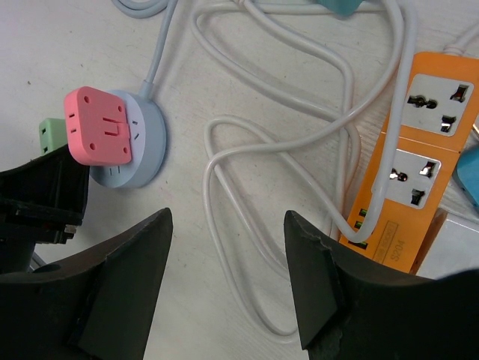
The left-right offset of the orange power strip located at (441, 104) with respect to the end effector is 134 millimetres to the right.
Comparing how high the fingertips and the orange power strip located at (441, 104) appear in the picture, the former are lower.
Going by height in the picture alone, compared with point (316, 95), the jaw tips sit lower.
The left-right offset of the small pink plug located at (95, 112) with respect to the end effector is 117 millimetres to the left.
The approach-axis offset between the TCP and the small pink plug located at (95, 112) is 121 millimetres.
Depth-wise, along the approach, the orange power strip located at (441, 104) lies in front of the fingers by 74 millimetres.
